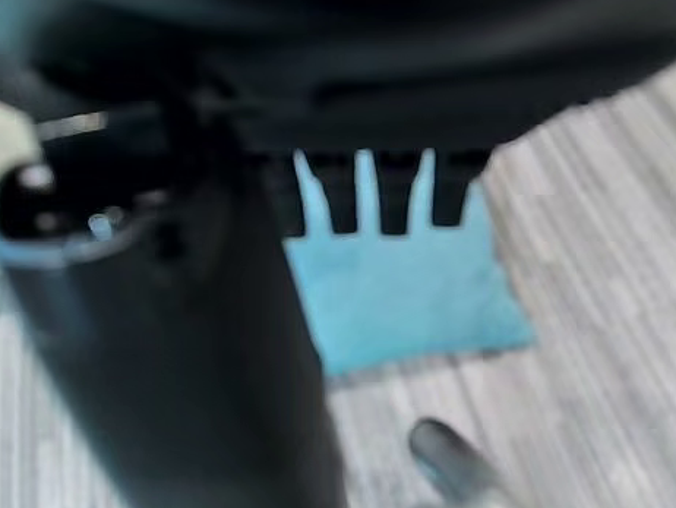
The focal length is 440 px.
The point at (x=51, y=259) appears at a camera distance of six centimetres.
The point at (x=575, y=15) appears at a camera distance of five centimetres.
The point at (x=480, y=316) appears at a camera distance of fifty-eight centimetres.
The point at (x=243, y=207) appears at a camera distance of seven centimetres.
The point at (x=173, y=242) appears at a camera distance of six centimetres.
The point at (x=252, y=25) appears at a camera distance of five centimetres.
